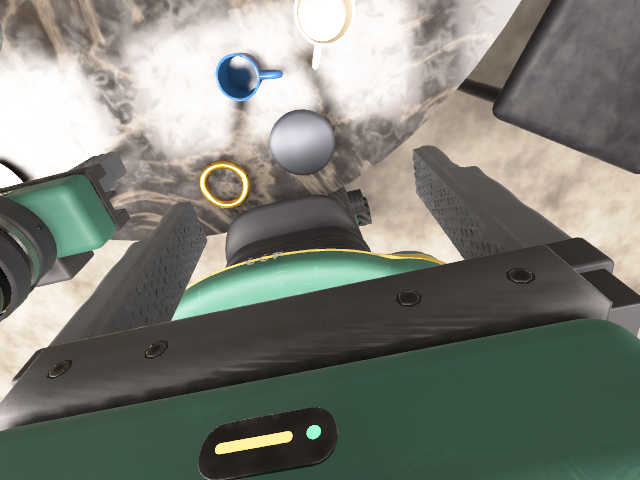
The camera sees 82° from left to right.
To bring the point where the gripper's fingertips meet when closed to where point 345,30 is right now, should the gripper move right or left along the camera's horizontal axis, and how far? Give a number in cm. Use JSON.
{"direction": "right", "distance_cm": 4.7}

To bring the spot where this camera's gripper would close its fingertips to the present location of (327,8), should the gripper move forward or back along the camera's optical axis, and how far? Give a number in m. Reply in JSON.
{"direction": "forward", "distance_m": 0.416}

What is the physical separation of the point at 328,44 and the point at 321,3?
0.098m

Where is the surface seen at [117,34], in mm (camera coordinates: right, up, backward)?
(-338, 343, -611)

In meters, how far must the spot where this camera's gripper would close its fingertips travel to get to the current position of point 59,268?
0.198

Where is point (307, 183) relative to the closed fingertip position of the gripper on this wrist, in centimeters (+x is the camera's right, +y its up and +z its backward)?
(-1.8, 9.5, -57.1)

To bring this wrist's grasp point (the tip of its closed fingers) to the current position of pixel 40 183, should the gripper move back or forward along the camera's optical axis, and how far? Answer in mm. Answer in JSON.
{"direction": "forward", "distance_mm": 61}

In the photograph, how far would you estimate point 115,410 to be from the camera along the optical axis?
0.061 meters

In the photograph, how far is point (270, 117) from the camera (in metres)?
0.687

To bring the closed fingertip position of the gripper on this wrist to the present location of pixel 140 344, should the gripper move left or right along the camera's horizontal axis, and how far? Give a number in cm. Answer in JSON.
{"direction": "left", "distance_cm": 2.9}

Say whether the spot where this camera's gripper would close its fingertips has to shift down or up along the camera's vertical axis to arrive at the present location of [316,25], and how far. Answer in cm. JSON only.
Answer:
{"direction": "up", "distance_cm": 33.7}

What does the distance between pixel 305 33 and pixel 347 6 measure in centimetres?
7.7

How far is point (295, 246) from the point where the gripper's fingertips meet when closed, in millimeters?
544

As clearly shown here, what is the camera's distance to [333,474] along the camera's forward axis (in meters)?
0.044

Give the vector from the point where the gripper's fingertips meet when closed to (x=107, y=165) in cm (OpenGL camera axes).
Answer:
(-19.3, 4.9, -16.1)

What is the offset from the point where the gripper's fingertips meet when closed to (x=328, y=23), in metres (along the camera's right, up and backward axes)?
(0.022, 0.340, -0.427)

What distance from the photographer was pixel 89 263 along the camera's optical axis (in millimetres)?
1684

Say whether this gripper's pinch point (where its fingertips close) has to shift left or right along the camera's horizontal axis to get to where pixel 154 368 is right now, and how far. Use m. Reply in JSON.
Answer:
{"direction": "left", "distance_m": 0.023}

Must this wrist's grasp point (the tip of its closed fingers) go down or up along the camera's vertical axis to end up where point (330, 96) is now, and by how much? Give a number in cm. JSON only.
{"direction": "up", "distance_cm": 24.3}

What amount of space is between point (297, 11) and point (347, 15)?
84mm
